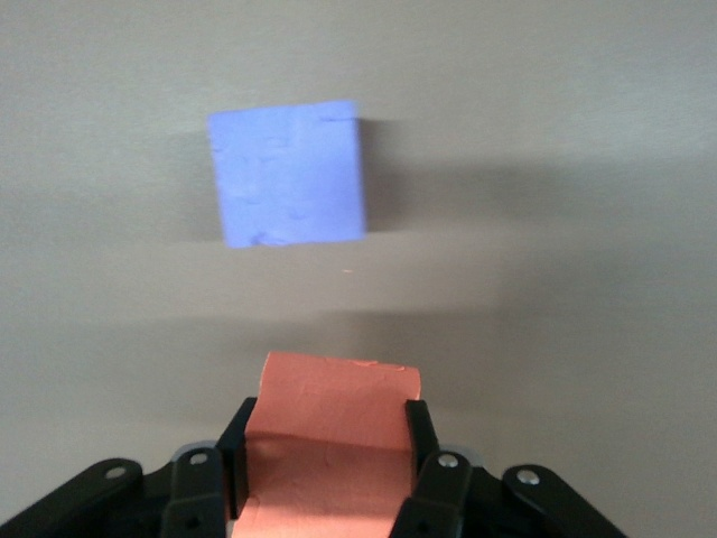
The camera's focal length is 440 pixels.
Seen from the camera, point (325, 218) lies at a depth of 18.9 centimeters.
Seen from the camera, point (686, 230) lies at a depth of 24.9 centimeters.
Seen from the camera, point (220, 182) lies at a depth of 18.3 centimeters.
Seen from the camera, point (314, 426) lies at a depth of 13.1 centimeters.
